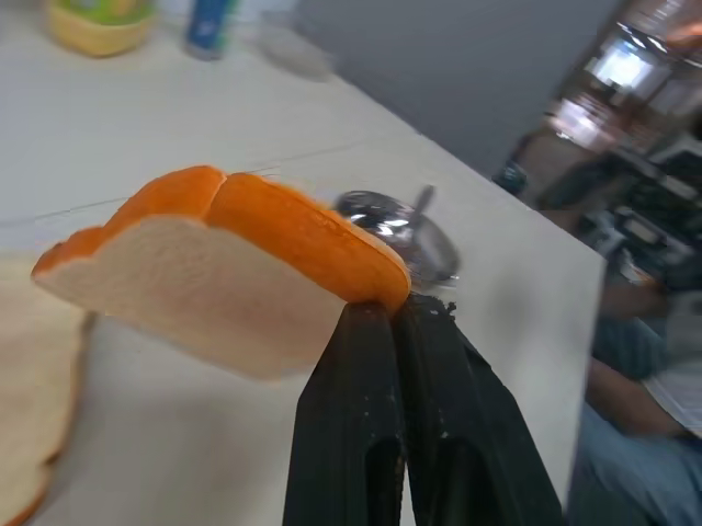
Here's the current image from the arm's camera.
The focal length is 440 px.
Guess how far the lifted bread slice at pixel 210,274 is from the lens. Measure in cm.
Roughly 10.5 cm
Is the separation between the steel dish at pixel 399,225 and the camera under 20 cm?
No
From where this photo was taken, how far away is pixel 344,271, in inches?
Roughly 3.3 in
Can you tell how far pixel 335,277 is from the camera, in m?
Roughly 0.083 m
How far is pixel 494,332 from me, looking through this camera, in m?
Roughly 0.416 m
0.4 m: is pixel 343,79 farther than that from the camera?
Yes
